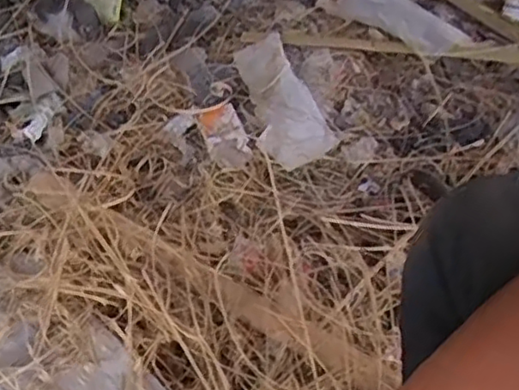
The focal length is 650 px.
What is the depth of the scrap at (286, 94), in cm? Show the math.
Endpoints: (244, 47), (309, 162)
Real size: about 21.7 cm
Size in pixels = sqrt((309 - 244)^2 + (162 - 47)^2) = 132 px
Depth = focal length * real size / size in pixels = 650 * 21.7 / 132 = 106.9 cm
